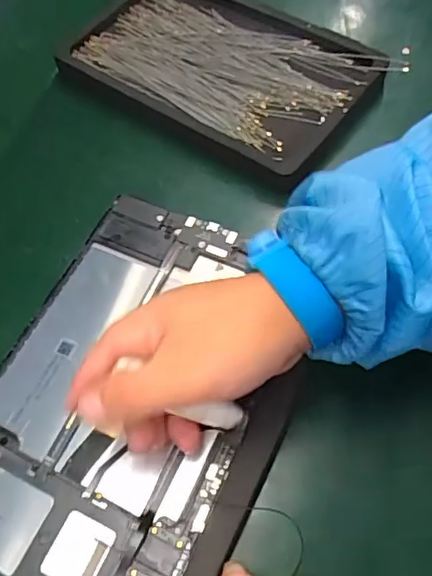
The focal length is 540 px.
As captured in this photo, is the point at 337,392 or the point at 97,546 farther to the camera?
the point at 337,392

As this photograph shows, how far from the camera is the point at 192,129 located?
428mm

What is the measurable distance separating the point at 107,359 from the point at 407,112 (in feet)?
1.168

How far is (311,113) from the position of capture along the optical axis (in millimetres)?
429

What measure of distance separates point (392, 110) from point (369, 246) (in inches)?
10.96

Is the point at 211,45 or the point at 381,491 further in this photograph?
the point at 211,45

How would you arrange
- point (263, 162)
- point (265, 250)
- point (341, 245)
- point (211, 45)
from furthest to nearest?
point (211, 45) → point (263, 162) → point (265, 250) → point (341, 245)

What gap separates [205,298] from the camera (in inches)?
9.79

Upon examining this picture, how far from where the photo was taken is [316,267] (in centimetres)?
24.2

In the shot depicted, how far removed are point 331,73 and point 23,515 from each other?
38.9cm

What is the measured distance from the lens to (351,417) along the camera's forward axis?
1.124 ft

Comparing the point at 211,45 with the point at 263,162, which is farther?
the point at 211,45

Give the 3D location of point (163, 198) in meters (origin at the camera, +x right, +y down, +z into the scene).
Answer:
(-0.041, -0.069, 0.419)

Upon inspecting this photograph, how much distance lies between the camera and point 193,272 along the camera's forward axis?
1.156 feet

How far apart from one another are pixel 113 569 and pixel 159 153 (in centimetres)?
29.0

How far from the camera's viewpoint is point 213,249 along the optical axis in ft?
1.170

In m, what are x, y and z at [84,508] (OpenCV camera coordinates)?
(-0.069, 0.117, 0.285)

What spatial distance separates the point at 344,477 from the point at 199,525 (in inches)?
3.95

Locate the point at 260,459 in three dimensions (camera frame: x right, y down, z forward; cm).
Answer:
(2.4, 9.3, 29.5)

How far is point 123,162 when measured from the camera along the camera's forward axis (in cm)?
43.2

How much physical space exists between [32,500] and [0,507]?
0.70 inches

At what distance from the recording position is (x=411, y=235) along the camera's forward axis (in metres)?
0.240

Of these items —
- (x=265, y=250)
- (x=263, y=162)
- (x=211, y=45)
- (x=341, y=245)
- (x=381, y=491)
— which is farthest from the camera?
(x=211, y=45)
